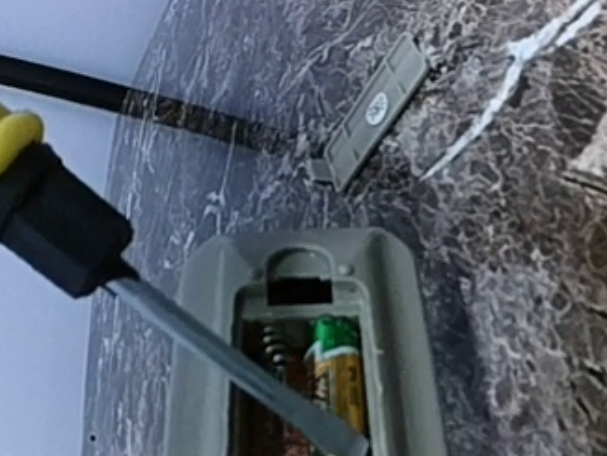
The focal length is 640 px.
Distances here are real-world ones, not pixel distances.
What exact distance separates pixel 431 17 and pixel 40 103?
2.463 feet

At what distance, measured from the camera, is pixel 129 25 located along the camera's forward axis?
788 millimetres

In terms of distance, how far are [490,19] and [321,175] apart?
8.7 centimetres

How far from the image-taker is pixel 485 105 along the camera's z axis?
0.534ft

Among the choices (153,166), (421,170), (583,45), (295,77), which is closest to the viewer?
(583,45)

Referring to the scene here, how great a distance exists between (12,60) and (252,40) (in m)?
0.59

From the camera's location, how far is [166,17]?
64.8 cm

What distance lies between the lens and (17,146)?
7.4 cm

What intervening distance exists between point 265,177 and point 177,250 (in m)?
0.12

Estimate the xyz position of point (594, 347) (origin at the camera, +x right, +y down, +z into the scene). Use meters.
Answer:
(0.057, 0.022, 0.115)

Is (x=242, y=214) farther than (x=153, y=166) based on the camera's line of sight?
No

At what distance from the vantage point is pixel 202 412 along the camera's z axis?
102 mm

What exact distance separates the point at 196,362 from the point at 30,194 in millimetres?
47

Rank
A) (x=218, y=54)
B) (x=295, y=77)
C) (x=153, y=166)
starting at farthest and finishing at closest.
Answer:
(x=153, y=166), (x=218, y=54), (x=295, y=77)

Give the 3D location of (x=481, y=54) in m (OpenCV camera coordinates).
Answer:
(0.049, -0.048, 0.168)

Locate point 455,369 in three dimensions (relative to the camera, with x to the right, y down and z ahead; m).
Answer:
(0.037, 0.034, 0.150)

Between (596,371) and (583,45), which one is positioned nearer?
(596,371)

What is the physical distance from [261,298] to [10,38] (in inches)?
32.01

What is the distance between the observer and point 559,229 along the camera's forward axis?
131 millimetres

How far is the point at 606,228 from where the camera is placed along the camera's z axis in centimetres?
11.9

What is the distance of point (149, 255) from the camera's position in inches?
18.00

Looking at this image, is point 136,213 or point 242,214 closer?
point 242,214

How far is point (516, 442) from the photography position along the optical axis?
0.13 meters
